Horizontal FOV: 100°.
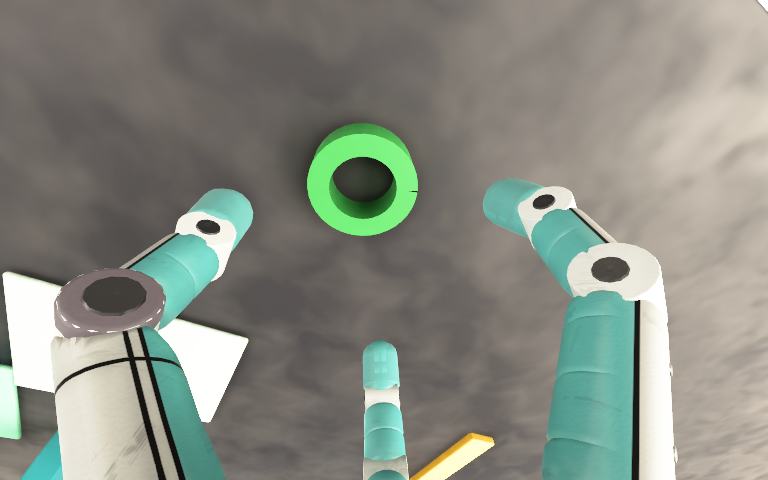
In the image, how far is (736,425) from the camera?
1.139ft

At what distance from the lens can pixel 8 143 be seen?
149 millimetres

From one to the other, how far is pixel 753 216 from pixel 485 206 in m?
0.211

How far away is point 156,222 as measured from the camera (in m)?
0.176

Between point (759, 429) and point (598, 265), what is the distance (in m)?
0.517

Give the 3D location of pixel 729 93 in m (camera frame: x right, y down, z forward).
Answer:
(0.165, -0.070, 0.153)

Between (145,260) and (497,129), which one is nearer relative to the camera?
(145,260)

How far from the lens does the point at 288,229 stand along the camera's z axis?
0.183m

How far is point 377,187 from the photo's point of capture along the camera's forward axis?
0.562 feet

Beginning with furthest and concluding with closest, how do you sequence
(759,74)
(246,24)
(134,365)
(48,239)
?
(48,239)
(759,74)
(246,24)
(134,365)

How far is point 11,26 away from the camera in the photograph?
12.5 cm

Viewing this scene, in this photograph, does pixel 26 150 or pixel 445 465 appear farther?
pixel 445 465

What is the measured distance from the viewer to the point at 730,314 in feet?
0.800

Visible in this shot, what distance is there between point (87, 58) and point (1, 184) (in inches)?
3.44

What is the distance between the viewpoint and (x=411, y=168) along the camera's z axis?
0.147 meters

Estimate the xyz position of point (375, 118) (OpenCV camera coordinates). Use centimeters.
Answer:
(-0.4, -5.7, 15.2)

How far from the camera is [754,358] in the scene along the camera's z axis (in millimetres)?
278

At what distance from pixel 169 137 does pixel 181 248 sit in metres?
0.109

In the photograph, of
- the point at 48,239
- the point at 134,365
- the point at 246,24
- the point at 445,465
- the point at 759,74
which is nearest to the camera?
the point at 134,365

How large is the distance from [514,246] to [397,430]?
127 mm

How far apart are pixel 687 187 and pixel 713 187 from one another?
16 mm

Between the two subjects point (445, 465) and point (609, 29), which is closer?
point (609, 29)

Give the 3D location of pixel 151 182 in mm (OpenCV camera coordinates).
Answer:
(-118, -29, 163)
